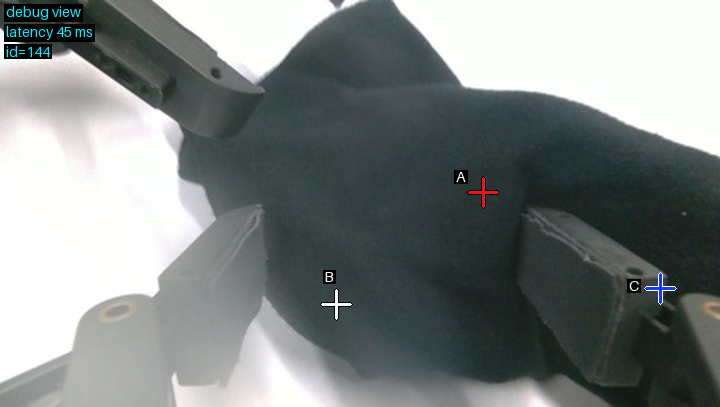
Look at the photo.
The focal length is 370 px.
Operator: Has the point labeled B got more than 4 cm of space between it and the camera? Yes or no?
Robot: Yes.
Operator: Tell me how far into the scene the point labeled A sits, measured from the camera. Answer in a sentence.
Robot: It's about 8.9 cm away.
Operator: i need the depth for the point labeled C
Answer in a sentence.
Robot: That's 6.4 cm.
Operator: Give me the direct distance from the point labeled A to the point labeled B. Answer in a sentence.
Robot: The distance is about 4.7 cm.
